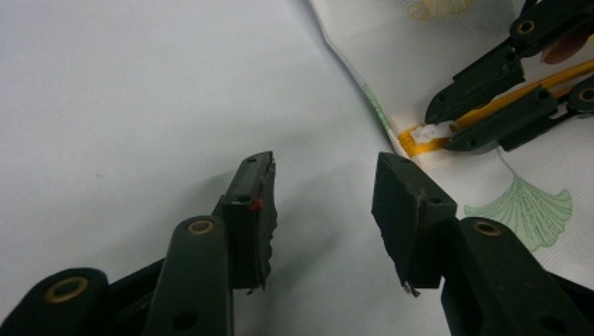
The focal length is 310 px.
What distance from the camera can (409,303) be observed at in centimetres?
11.6

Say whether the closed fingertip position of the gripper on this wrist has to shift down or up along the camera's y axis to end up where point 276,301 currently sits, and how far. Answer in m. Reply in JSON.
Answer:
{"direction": "down", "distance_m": 0.047}

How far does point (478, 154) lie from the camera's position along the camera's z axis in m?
0.15

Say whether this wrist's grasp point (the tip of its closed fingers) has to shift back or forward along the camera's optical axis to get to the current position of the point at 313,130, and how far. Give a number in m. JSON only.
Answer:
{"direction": "forward", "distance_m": 0.028}

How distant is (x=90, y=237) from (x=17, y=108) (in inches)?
2.53

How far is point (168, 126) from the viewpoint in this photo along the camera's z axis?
0.427 ft

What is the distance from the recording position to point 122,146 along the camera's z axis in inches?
4.87

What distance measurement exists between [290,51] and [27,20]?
0.12 m

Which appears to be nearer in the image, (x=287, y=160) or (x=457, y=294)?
(x=457, y=294)

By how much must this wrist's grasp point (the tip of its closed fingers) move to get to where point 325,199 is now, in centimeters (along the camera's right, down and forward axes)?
(0.2, 1.1, 1.6)

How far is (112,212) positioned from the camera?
113mm

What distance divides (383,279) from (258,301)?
4.9 cm

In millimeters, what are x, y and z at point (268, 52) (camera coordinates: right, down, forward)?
(-15, -58, 153)

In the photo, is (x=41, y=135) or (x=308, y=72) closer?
(x=41, y=135)

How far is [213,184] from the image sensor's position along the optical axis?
0.405 ft

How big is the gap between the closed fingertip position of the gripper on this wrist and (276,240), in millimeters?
33

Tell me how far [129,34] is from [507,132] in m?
0.17

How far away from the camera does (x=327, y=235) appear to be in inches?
4.81

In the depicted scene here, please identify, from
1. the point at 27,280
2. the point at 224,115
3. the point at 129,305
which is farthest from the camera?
the point at 224,115

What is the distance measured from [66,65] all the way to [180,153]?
6.7cm

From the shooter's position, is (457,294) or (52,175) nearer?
(457,294)

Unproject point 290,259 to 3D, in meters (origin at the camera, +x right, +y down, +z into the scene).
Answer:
(-0.003, 0.035, 0.117)

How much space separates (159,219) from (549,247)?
0.549 feet

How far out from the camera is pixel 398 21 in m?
0.17

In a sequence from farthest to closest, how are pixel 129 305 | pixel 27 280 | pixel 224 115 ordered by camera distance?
1. pixel 224 115
2. pixel 27 280
3. pixel 129 305

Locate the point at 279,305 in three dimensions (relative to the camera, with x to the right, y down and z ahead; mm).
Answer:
(-6, 50, 110)

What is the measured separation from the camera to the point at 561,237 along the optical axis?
13.8 centimetres
